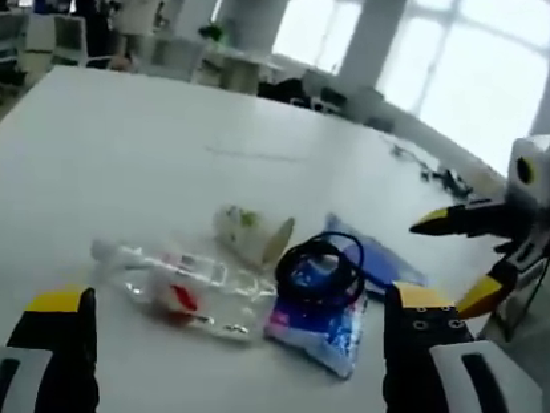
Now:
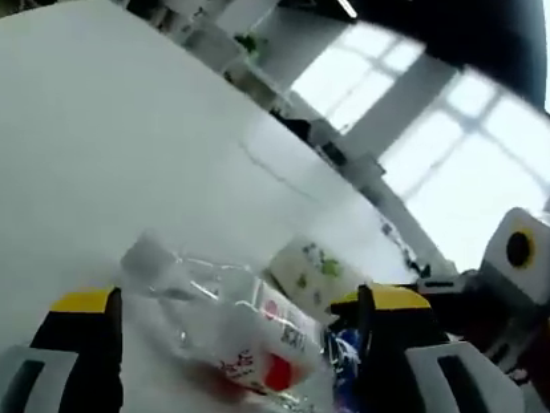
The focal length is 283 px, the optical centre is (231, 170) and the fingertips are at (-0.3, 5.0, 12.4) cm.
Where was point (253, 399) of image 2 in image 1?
[193, 322]
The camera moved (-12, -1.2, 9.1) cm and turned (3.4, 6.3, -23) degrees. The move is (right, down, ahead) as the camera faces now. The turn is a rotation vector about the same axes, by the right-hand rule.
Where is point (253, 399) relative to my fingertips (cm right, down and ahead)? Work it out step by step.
Match in image 1: (193, 322)
Lens distortion: too large to triangulate
Estimated depth ≈ 13.3 cm
Right of the camera ≈ 1.3 cm
Down from the camera ≈ 14.2 cm
From the fingertips = (right, down, depth) − fingertips = (1.3, 14.2, 13.3) − (-0.3, 5.0, 12.4) = (1.6, 9.2, 0.9) cm
Between the fingers? no
